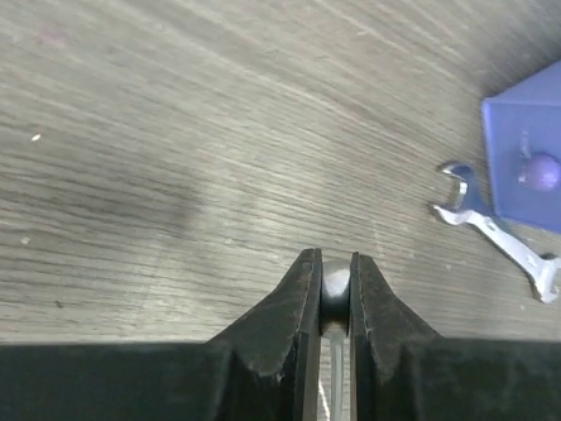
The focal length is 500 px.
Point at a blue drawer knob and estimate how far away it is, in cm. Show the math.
Pixel: (538, 175)
Edges: (524, 164), (558, 181)
Apparent span = √((558 - 524)² + (181 - 164)²) = 38 px
Physical span ≈ 1.8 cm
Depth = focal length · physical span / apparent span = 500 · 1.8 / 38 = 23.7 cm
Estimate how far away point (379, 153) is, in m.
0.227
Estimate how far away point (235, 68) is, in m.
0.175
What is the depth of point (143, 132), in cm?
15.8
